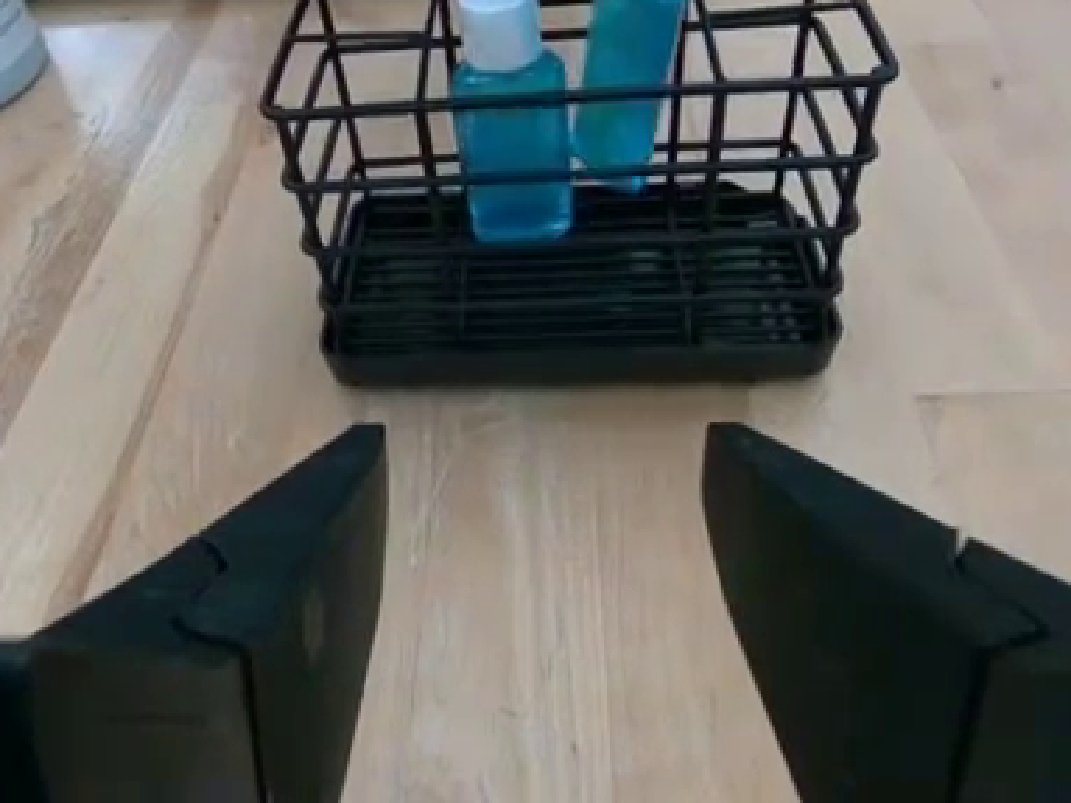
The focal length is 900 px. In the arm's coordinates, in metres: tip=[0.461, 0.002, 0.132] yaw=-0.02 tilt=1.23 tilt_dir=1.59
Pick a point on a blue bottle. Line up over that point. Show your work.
Blue bottle: pixel (636, 20)
Where the gripper would land: below the image
Gap right in the image ≈ 0.034 m
Gap up in the image ≈ 0.150 m
Image right, in the arm's axes = (cos(yaw), sin(yaw)) = (cos(-0.02), sin(-0.02)) = (1.000, -0.020)
Image up, in the arm's axes = (-sin(yaw), cos(yaw)) = (0.020, 1.000)
Move = gap right · image right + gap up · image up = 0.034 · (1.000, -0.020) + 0.150 · (0.020, 1.000) = (0.037, 0.149) m
Goal = tip + move = (0.461, 0.002) + (0.037, 0.149) = (0.498, 0.151) m
Distance to move = √(0.037² + 0.149²) = 0.154 m
Already lined up (within 0.02 m)? 0.154 ≥ 0.02, so no
